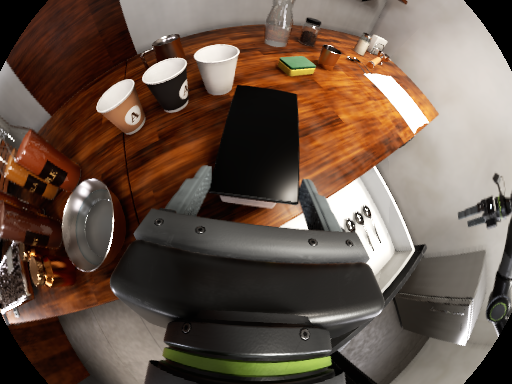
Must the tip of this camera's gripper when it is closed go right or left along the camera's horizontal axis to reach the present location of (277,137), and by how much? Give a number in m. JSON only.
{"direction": "right", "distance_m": 0.024}

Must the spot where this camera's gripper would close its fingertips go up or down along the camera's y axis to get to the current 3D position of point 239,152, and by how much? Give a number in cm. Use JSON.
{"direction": "up", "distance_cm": 3.0}

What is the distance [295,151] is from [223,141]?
7.8 cm

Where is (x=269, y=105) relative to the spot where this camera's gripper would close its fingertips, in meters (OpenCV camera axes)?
(0.017, -0.099, 0.033)

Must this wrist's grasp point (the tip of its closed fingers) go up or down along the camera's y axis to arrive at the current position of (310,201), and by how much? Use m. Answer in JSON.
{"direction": "down", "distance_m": 0.018}

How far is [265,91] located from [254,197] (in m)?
0.151

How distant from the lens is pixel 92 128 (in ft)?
0.960

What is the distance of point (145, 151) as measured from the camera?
28.3cm

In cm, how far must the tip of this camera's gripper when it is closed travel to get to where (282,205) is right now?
12.2

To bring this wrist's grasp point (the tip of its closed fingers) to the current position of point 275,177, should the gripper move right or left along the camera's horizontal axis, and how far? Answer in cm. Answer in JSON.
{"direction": "right", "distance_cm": 1.9}

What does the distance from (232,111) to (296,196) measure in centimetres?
12.5

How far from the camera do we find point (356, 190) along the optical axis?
0.462 metres

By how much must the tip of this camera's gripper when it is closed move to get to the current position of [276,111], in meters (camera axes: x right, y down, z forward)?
(0.025, -0.089, 0.031)

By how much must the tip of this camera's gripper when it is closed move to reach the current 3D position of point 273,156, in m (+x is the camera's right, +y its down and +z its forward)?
(0.018, -0.026, 0.010)

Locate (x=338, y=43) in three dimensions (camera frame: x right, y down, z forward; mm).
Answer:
(425, -764, 565)

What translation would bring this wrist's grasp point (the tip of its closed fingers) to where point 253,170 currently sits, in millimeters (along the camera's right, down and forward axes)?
(-3, -10, 3)

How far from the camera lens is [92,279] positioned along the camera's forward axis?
19.1 centimetres

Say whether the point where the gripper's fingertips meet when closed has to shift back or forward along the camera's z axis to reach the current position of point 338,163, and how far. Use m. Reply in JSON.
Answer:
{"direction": "forward", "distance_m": 0.147}

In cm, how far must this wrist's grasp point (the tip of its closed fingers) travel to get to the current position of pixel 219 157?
4.5

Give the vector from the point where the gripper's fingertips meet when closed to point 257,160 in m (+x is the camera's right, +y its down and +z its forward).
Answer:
(0.001, -0.021, 0.007)
